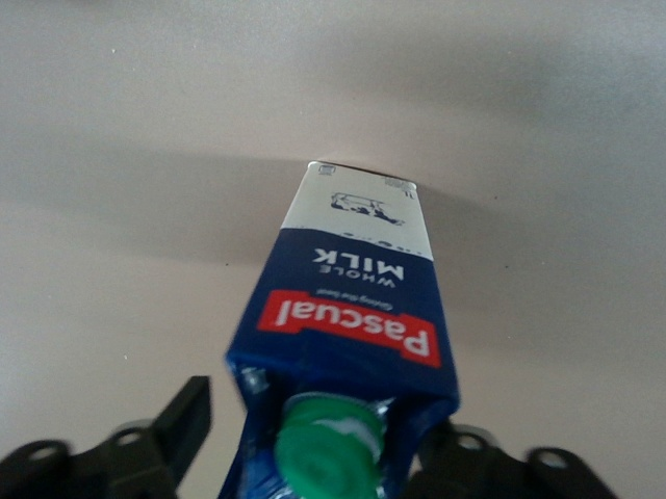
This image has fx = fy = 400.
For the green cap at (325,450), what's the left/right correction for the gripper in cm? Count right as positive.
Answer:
0.7
